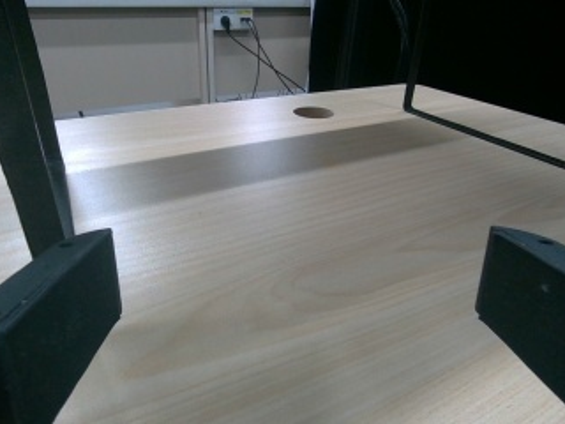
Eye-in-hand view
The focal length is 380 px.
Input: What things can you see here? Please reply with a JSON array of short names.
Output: ["wooden tabletop", "round hole", "black gripper fingers", "black frame", "wall socket", "plug", "cables", "wall"]
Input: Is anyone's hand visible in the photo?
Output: No, none visible.
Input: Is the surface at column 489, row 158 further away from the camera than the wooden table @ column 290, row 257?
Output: Yes.
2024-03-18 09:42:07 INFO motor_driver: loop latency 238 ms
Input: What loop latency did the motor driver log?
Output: The motor driver logged a loop latency of 238 ms.
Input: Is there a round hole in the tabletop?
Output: Yes, there is.
